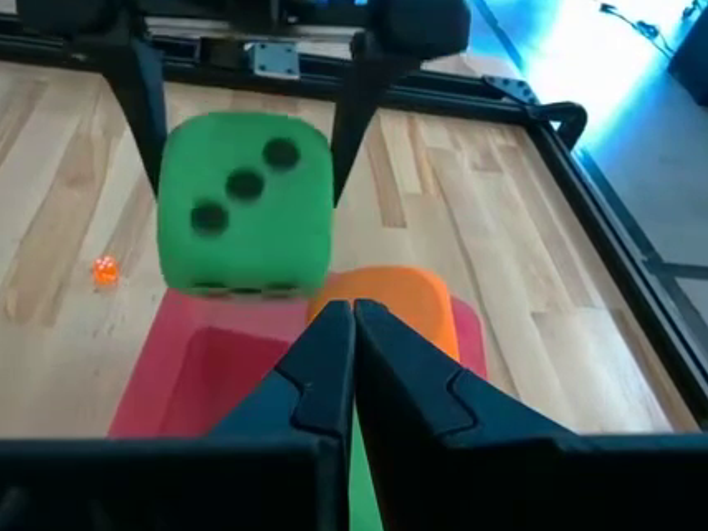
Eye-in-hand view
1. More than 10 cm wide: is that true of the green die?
No
